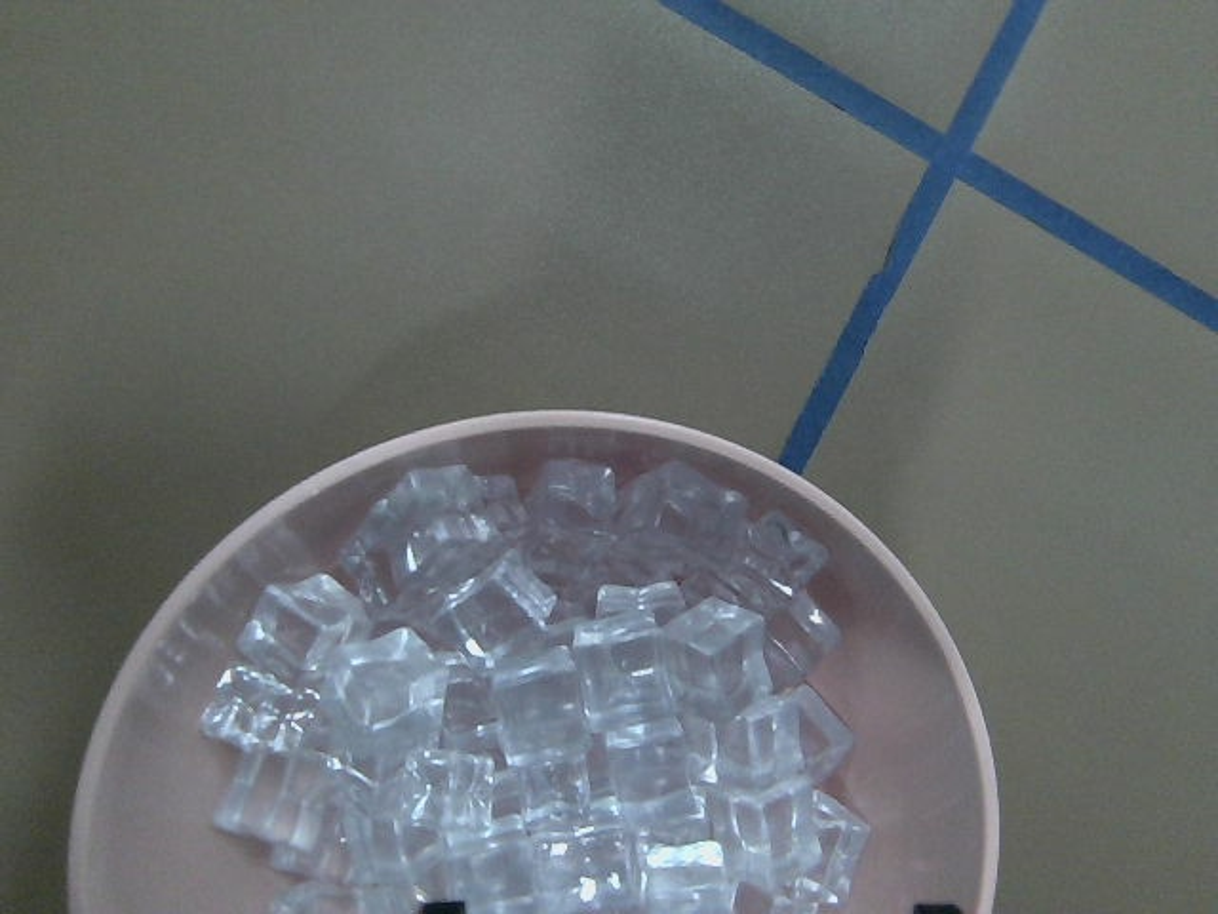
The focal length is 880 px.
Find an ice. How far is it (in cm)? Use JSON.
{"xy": [301, 619], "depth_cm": 22.0}
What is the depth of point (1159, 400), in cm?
30.4
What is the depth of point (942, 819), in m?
0.214
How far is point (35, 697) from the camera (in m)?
0.269
